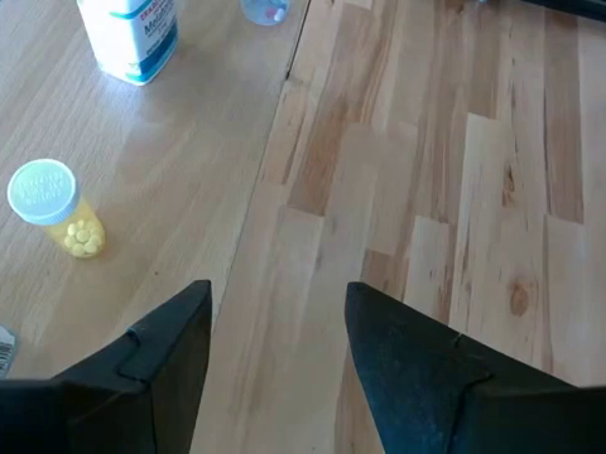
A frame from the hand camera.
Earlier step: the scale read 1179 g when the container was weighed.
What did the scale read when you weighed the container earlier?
The scale read 1179 g.
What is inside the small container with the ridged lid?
Small yellow pill-like pieces
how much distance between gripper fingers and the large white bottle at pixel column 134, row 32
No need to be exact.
It's 7 inches.
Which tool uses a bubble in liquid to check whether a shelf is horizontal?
A spirit level
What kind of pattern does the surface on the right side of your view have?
Wood grain in strips
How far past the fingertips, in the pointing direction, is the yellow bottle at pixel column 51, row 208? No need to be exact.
Around 2 inches forward.
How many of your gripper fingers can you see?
Two
